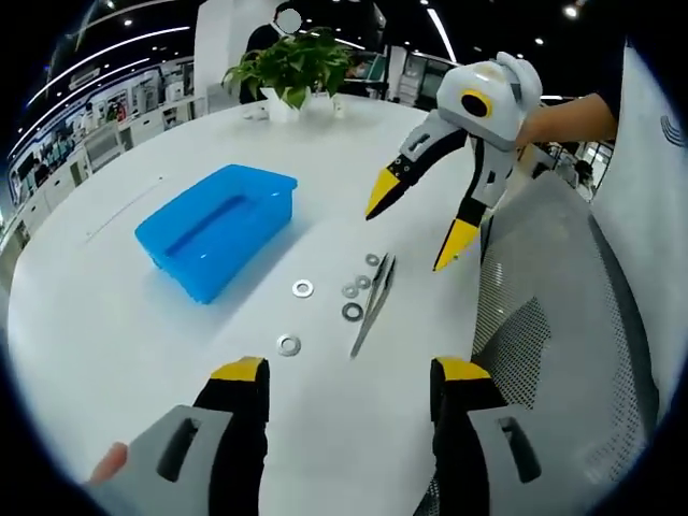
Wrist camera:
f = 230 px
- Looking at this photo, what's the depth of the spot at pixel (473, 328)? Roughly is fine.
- Approx. 20 centimetres
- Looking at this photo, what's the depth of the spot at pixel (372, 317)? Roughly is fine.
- Approx. 20 centimetres
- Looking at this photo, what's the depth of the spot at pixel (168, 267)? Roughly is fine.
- Approx. 14 centimetres
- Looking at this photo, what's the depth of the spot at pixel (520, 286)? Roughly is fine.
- Approx. 22 centimetres
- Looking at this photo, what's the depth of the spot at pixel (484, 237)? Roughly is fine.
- Approx. 31 centimetres
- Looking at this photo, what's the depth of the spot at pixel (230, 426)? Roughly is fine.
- Approx. 5 centimetres
